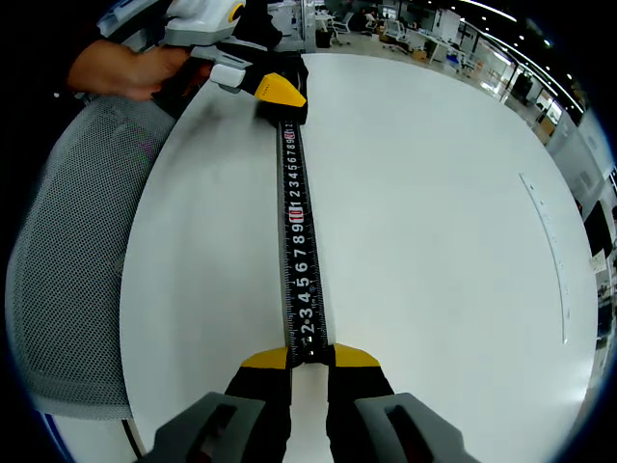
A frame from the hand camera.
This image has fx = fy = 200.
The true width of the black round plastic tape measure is 0.02 m.
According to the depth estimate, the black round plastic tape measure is 0.11 m from the camera.
